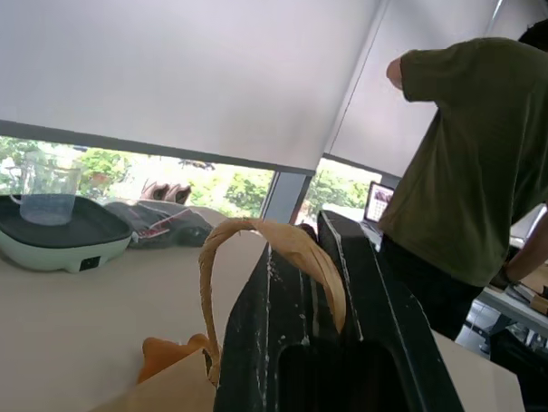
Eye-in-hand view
Q1. With the point at (364,307) as zero, what's the depth of the point at (58,225)? [cm] Return JSON.
A1. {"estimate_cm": 47.5}

Q2. With the point at (356,243) as zero, what's the depth of the point at (530,304)? [cm] Return JSON.
A2. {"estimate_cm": 114.7}

Q3. With the point at (456,93) as zero, what's the depth of the point at (383,234)? [cm] Return JSON.
A3. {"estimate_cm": 21.6}

Q4. Could you check if the point at (378,305) is closer to the camera than 10 cm? Return JSON.
A4. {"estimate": true}

Q5. What's the 3D distance the point at (58,225) to the point at (530,304)? [cm] Return JSON.
A5. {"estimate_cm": 142.8}

